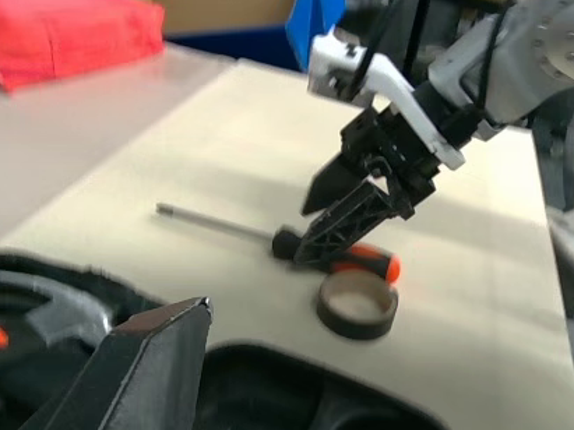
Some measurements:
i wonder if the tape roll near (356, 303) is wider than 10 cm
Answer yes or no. No.
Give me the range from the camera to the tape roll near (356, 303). Around 36.2 cm.
